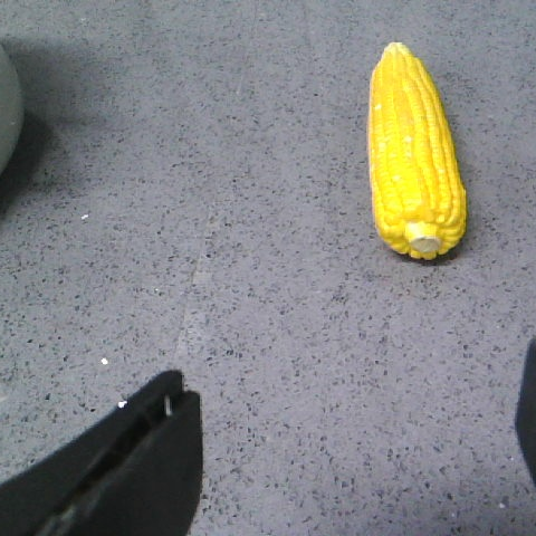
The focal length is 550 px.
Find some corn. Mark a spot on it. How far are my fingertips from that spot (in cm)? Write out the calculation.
Where the fingertips would meet: at (359, 405), depth ≈ 11.7 cm
Corn: at (419, 194), depth ≈ 28.3 cm
Ahead = object depth − fingertip depth = 28.3 − 11.7 = 16.6 cm
Right of the fingertips ≈ 3.5 cm
Down from the fingertips ≈ -6.3 cm
Straight-line distance = √(ahead² + right² + down²) = √(16.6² + 3.5² + (-6.3)²) = 18.1 cm
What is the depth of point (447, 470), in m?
0.25
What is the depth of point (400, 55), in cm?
37.1
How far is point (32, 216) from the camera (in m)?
0.35
